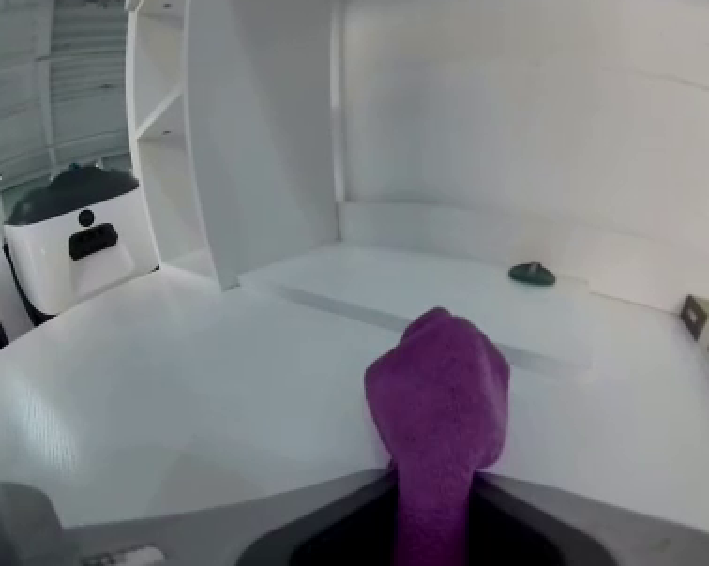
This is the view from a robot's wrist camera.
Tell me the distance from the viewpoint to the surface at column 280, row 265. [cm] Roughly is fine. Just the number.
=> 40
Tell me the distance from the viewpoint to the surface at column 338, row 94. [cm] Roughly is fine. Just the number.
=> 44
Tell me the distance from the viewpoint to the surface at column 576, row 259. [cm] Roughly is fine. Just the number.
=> 27
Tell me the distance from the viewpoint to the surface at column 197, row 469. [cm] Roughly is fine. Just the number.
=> 13
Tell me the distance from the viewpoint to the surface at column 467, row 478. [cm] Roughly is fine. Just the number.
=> 8
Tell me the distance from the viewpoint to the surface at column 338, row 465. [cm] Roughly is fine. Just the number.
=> 12
